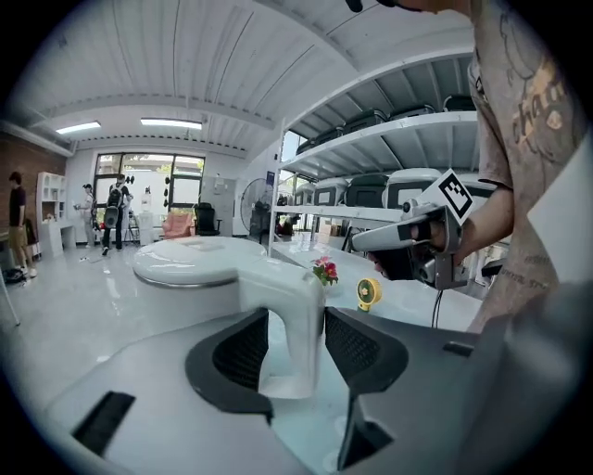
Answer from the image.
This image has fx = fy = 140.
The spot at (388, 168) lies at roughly 98 cm from the camera.
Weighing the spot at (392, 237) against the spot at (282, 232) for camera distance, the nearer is the spot at (392, 237).
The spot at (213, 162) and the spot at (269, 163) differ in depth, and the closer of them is the spot at (213, 162).
